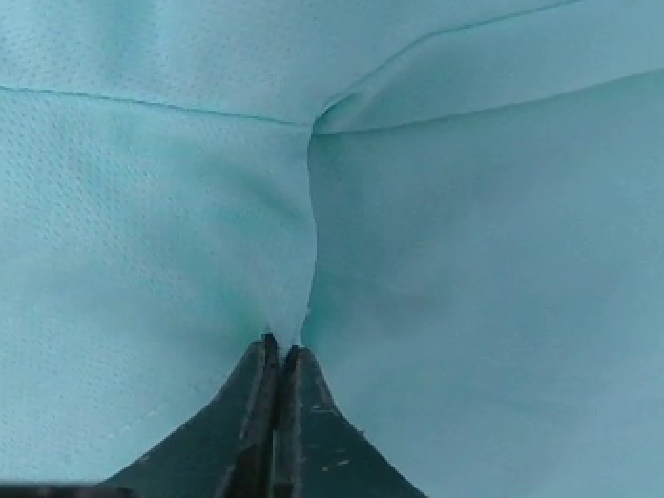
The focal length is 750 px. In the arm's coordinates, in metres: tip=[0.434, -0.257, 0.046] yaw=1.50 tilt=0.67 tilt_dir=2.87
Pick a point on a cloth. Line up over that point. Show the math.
Cloth: pixel (529, 111)
Going straight down, the gripper lands at: (276, 330)
Gap right in the picture ≈ 0.057 m
Gap up in the picture ≈ 0.050 m
Picture right, in the arm's axes = (cos(yaw), sin(yaw)) = (cos(1.50), sin(1.50)) = (0.071, 0.997)
Picture up, in the arm's axes = (-sin(yaw), cos(yaw)) = (-0.997, 0.071)
Move = gap right × picture right + gap up × picture up = 0.057 × (0.071, 0.997) + 0.050 × (-0.997, 0.071) = (-0.046, 0.060) m
Target = tip + move = (0.434, -0.257) + (-0.046, 0.060) = (0.388, -0.197) m
Distance to move = √((-0.046)² + 0.060²) = 0.076 m
Lined up to begin with (within 0.02 m)? 0.076 ≥ 0.02, so no
